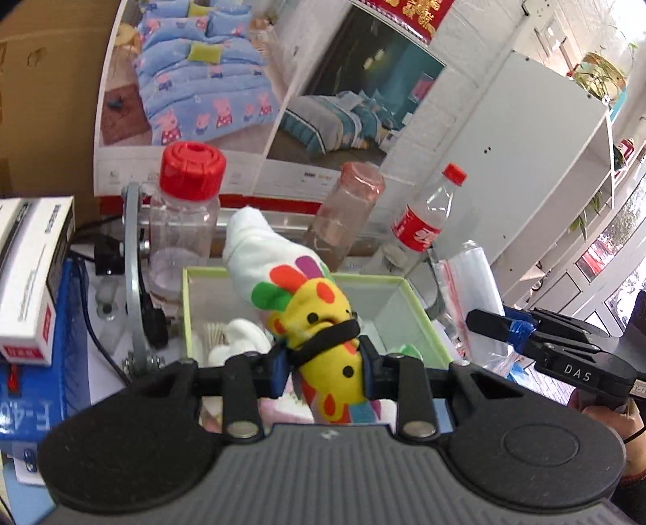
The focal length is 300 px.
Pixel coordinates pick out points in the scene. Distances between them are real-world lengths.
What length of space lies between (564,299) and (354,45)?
1511 mm

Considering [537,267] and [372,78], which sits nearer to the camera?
[372,78]

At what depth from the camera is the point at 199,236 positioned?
0.250 m

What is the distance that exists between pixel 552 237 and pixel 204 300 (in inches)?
29.26

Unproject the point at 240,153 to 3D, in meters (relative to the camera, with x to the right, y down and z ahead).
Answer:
(-0.107, -0.134, 0.321)

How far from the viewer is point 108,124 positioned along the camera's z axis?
0.205 m

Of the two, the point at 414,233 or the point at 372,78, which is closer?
the point at 372,78

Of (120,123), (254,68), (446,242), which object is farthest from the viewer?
(446,242)

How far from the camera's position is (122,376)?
21.7 centimetres

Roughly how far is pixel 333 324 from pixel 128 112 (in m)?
0.277

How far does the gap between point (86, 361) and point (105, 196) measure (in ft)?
0.643

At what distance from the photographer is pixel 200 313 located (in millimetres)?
292

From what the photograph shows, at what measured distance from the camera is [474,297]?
23.2cm

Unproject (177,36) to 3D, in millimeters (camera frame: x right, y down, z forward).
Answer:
(-140, -209, 183)

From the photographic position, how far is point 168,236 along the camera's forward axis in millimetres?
233

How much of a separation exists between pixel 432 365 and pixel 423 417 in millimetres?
298

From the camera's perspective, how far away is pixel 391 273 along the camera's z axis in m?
0.453

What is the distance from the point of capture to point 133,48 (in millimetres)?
167

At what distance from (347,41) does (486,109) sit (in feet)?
0.922

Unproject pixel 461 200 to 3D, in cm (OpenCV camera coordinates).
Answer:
(22.0, -11.7, 47.2)

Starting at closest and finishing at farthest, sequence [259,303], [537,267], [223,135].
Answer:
1. [259,303]
2. [223,135]
3. [537,267]

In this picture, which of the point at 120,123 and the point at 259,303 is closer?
the point at 259,303

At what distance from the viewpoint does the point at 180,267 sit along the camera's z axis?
0.850ft
